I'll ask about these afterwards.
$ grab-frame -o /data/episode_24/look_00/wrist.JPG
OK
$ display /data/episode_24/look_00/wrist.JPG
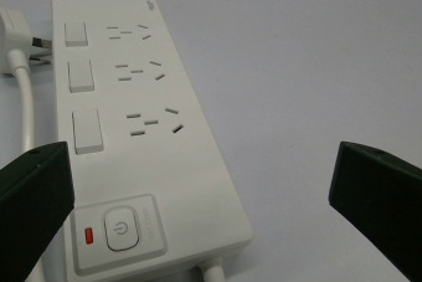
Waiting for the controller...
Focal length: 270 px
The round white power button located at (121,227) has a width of 13 mm.
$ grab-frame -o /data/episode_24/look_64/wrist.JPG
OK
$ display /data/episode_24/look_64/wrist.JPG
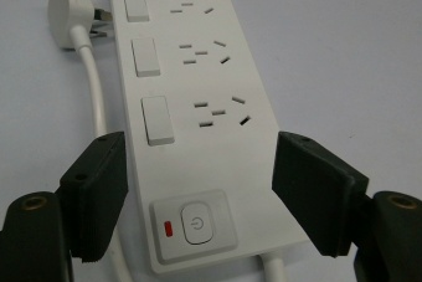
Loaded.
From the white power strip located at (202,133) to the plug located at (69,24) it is 107 mm.
